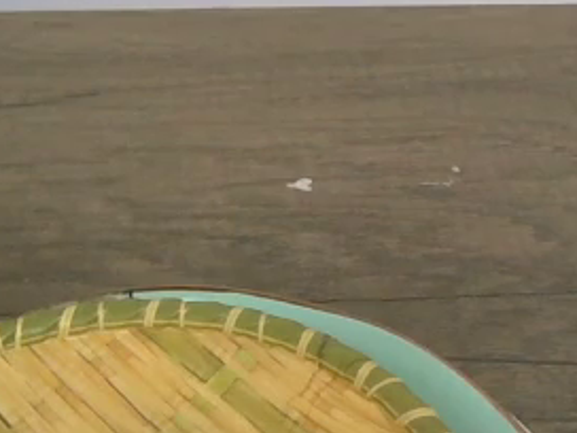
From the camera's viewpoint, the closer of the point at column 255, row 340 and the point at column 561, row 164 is the point at column 255, row 340.
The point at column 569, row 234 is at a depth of 301 millimeters.
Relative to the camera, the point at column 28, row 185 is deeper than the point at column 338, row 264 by 52 millimeters.
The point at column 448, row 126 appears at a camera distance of 363 millimeters.
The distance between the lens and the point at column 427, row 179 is 333 millimeters.
